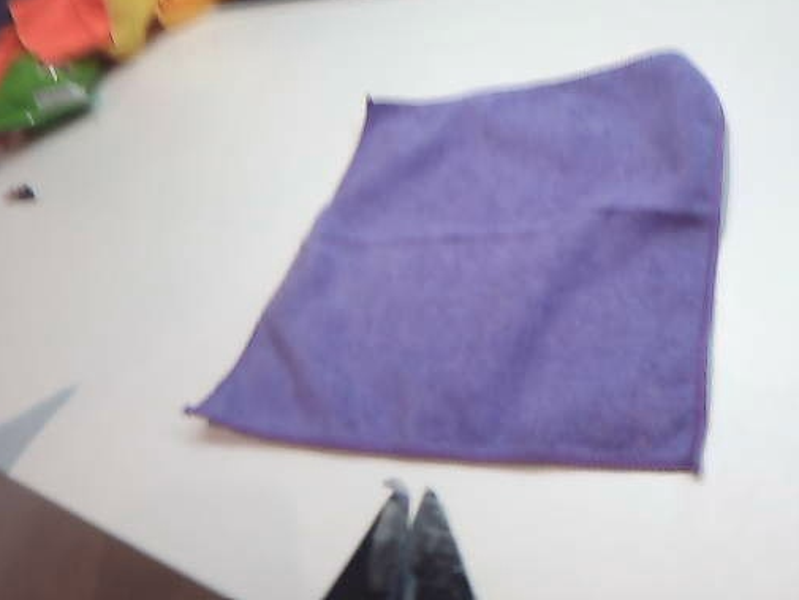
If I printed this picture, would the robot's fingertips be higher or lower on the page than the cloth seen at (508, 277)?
Lower.

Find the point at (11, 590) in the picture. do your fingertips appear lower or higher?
Higher.

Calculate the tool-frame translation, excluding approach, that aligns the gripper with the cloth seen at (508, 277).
18 mm to the right, 172 mm down.

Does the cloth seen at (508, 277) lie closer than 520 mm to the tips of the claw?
Yes.

